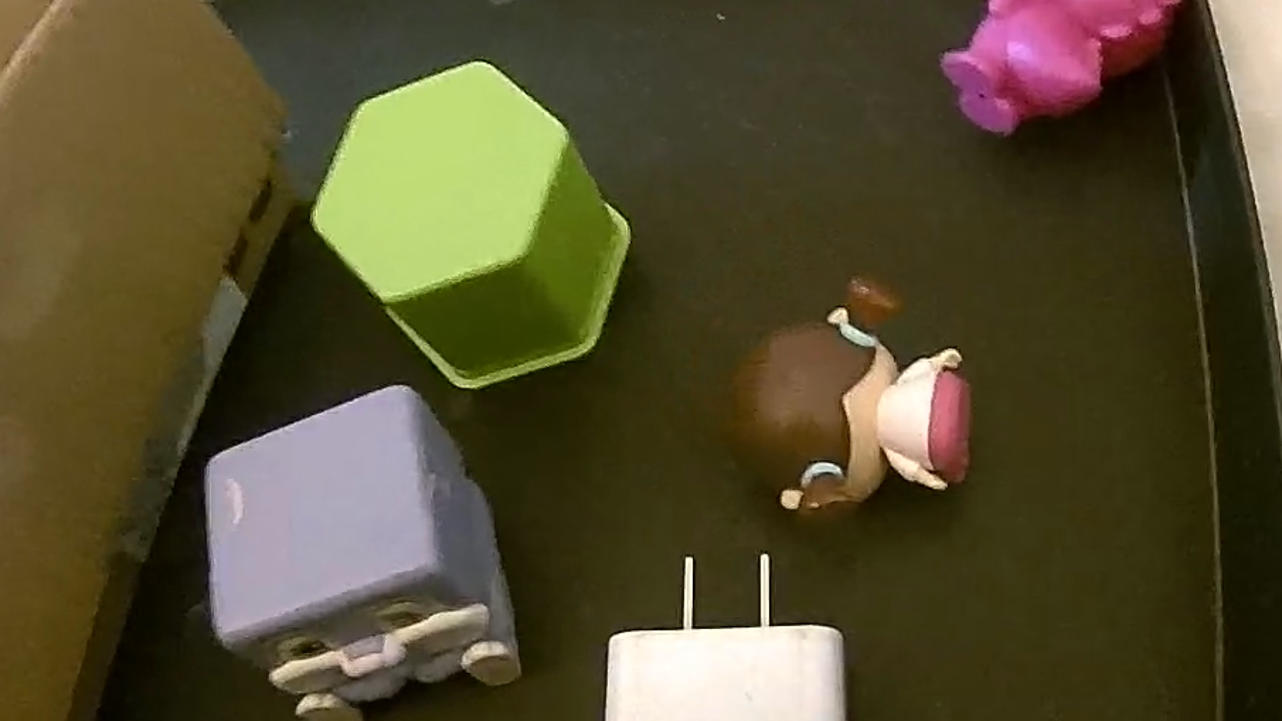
A grasp on the green hexagonal container requires a jaw opening of about 4.6cm.
In this image, the depth of the black tray at (734, 6) is roughly 26.8cm.
The estimated distance from the magenta figurine at (1080, 13) to the green hexagonal container at (458, 204) is 14.3cm.
Looking through the camera, the green hexagonal container is about 18.7cm away.
